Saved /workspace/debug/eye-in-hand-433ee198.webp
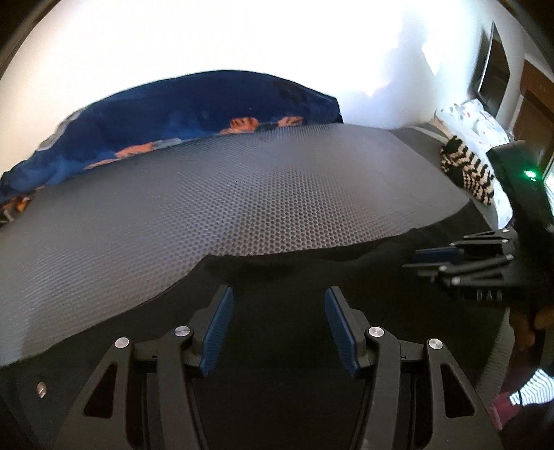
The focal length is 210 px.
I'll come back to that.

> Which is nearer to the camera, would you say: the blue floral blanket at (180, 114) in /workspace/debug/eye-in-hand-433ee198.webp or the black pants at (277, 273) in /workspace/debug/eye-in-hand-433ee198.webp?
black pants
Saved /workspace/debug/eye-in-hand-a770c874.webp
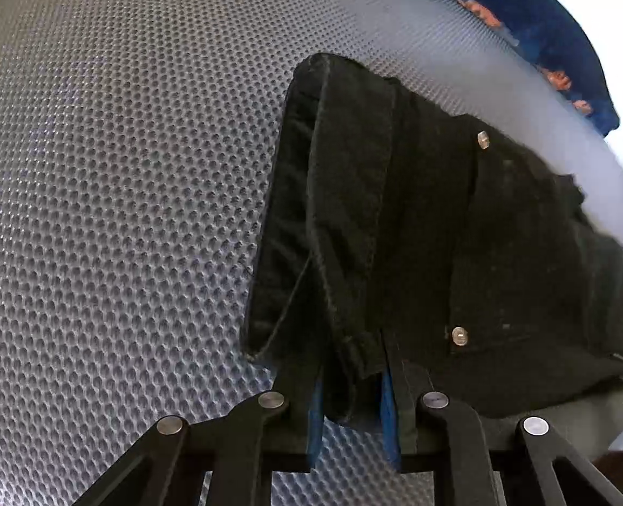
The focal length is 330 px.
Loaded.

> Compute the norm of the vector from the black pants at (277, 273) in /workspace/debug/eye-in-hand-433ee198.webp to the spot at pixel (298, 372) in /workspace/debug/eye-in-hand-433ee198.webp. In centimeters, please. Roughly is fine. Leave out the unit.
8
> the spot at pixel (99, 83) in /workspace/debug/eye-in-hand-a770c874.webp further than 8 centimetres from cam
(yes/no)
Yes
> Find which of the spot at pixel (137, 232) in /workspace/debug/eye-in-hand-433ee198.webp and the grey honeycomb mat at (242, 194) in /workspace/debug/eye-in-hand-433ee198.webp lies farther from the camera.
grey honeycomb mat at (242, 194) in /workspace/debug/eye-in-hand-433ee198.webp
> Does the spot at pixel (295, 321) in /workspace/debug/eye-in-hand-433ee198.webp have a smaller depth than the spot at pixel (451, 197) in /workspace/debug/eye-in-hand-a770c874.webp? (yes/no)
Yes
